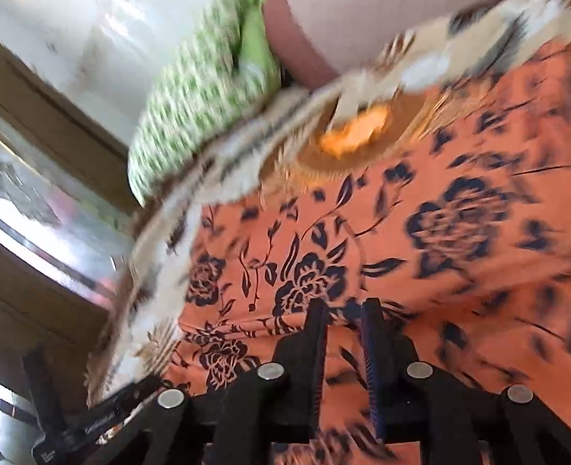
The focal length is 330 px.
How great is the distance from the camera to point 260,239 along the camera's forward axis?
34.7 centimetres

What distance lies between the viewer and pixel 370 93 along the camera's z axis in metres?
0.385

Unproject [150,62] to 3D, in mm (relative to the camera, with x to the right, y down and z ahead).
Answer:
(-487, -563, 948)

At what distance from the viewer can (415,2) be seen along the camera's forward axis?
376mm

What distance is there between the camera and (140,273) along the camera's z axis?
668 millimetres

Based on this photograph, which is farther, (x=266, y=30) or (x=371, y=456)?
(x=266, y=30)

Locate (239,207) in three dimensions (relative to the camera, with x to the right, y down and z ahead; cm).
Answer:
(-5.8, -3.0, 40.3)

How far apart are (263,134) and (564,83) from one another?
47.3cm

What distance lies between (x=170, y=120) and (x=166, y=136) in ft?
0.123

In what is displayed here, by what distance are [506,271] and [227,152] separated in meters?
0.524

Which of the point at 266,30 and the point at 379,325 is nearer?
the point at 379,325

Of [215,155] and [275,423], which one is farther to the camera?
[215,155]

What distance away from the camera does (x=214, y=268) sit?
1.224 ft

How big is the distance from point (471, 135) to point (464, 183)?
4.7 cm

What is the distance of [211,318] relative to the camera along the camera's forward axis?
335 mm

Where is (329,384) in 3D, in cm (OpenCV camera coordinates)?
(2.7, 10.4, 20.6)

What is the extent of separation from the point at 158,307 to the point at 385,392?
20.06 inches

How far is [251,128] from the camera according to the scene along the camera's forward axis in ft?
1.882

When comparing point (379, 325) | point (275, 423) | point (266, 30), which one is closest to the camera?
point (275, 423)

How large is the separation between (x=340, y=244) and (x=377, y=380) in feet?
0.604

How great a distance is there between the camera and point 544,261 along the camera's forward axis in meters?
0.135

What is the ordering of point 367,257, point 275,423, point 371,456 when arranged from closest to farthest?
1. point 275,423
2. point 371,456
3. point 367,257

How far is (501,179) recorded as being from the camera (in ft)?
0.575
